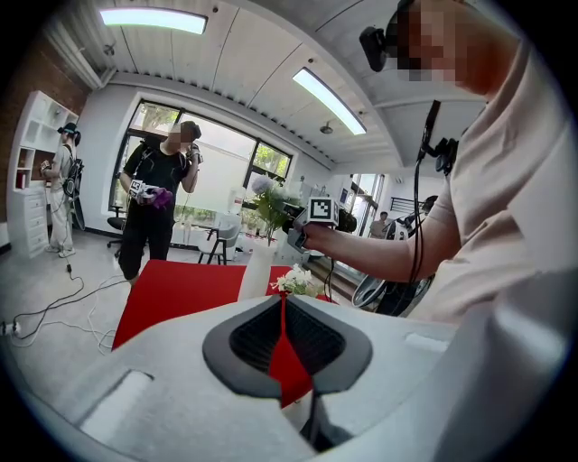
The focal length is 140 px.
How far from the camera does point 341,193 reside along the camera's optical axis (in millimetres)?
4090

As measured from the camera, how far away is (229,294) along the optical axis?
0.486m

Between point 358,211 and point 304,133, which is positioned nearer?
point 304,133

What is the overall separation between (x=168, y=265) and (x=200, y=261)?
1655 millimetres

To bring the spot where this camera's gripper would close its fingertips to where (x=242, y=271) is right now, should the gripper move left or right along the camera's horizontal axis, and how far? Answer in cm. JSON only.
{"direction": "left", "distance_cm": 25.3}

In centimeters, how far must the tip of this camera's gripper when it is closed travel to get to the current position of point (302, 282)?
52.1

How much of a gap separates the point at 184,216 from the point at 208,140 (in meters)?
1.663

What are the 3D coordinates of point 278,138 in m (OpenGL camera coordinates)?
(-0.176, 1.997, -2.665)

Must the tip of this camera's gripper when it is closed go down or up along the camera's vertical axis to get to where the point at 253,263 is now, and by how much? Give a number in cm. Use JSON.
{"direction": "down", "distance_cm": 5.7}

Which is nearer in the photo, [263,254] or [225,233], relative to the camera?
[263,254]

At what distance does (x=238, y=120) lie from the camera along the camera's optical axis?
7.043 feet

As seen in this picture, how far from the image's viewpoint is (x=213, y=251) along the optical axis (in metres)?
1.527

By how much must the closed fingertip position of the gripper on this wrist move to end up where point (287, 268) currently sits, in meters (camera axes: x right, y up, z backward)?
(-0.001, -0.220, -0.812)

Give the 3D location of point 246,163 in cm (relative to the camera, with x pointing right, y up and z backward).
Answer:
(-90.9, 147.3, -281.8)

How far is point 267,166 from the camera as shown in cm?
306.4

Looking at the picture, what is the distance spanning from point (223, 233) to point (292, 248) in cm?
159.6

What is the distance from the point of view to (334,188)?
12.683 ft

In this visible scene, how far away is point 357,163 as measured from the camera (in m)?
2.962

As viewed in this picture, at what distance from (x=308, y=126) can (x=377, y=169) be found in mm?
1739

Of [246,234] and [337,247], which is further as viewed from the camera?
[246,234]

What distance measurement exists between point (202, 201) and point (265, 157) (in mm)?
1748

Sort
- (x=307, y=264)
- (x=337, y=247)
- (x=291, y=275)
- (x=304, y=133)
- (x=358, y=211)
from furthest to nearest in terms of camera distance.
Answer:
(x=358, y=211), (x=307, y=264), (x=304, y=133), (x=291, y=275), (x=337, y=247)

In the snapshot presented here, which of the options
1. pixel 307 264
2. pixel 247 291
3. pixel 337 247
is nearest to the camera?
pixel 337 247

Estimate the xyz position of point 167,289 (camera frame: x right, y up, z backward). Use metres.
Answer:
(-0.421, -0.213, -0.367)

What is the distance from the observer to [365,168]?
2.784 meters

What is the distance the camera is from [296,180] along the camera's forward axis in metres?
3.175

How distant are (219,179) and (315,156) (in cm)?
236.4
